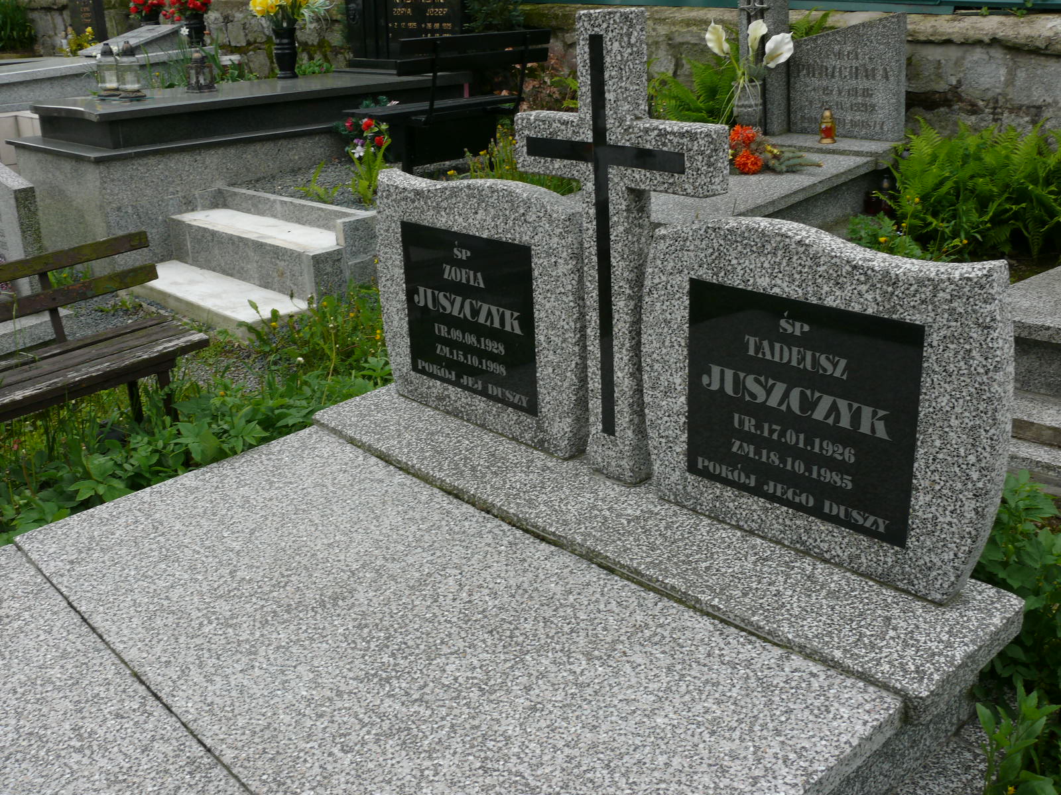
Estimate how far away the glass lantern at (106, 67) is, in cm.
545.0
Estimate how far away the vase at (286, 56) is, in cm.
660.0
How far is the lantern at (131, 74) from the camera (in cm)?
597.0
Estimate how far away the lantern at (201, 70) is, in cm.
555.0
